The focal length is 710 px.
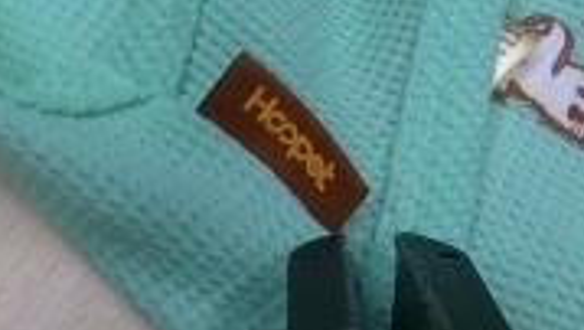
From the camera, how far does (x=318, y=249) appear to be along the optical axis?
94 millimetres

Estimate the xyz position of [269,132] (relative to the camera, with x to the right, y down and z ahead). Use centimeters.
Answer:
(-0.3, -0.4, 10.3)

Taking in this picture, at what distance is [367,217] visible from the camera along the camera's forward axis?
0.328 feet

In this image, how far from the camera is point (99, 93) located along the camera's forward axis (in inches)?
3.98

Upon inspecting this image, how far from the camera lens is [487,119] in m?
0.108

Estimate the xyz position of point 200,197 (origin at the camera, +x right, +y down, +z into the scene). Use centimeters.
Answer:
(-1.2, 0.5, 9.7)

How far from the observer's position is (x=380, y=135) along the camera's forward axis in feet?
0.347

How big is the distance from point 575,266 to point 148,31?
6.9 cm

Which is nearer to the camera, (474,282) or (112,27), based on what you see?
(474,282)

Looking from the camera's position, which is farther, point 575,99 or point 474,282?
point 575,99

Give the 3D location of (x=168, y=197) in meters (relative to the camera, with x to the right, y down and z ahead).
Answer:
(-0.017, 0.005, 0.096)

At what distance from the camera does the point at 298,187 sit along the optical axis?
0.101 metres

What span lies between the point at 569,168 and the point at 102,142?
0.225ft

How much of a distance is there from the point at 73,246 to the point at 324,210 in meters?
0.035

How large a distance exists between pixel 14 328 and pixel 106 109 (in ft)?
0.129

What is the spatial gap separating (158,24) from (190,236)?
31 millimetres

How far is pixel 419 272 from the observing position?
87 millimetres

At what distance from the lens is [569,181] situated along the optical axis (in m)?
0.106

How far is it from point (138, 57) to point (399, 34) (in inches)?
1.61

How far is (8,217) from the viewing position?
112 millimetres
